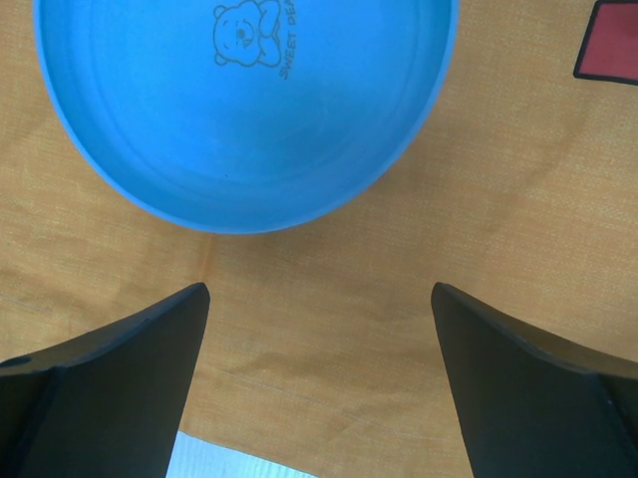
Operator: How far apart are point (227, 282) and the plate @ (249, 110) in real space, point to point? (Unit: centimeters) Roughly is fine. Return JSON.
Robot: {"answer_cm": 9}
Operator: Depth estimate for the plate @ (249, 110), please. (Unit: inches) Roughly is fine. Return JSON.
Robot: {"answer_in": 8}
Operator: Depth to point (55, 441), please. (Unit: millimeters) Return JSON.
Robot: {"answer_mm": 67}
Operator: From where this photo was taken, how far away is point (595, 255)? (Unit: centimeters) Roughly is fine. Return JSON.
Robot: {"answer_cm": 19}
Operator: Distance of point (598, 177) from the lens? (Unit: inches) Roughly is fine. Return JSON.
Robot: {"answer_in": 7}
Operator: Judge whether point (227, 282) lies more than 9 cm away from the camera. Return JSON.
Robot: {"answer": true}
